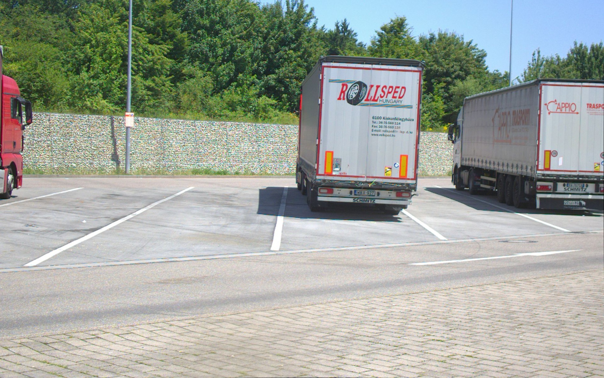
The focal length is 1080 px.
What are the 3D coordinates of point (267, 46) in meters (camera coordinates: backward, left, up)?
(-58.88, 1.77, 7.52)

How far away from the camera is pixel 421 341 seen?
8.64m

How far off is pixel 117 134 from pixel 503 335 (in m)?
40.6

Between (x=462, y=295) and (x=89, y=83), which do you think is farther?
(x=89, y=83)

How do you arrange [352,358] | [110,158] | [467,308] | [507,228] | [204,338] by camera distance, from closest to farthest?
[352,358] < [204,338] < [467,308] < [507,228] < [110,158]

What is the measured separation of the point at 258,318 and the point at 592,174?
24.3 meters

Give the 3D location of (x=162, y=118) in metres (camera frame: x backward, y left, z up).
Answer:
(-50.16, 6.40, 3.07)

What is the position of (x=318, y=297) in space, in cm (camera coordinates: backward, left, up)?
(-1203, -21, -124)

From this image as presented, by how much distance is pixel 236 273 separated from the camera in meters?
14.8

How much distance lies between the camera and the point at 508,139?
37629 mm

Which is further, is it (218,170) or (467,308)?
(218,170)

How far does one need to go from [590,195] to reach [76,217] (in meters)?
15.8

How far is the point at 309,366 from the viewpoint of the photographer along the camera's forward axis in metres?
7.48

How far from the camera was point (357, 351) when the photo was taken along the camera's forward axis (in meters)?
8.18

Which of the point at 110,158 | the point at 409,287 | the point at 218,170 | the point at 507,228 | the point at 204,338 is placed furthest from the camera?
the point at 218,170

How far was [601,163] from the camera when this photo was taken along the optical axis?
3192 cm

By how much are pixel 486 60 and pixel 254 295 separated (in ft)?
206

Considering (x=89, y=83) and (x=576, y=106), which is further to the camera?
(x=89, y=83)

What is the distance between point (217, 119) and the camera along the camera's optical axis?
54268mm

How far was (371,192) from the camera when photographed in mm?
27028

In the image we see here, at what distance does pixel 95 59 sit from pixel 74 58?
1045 millimetres

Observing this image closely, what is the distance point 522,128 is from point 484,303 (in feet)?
82.9

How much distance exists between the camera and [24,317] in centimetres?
1019
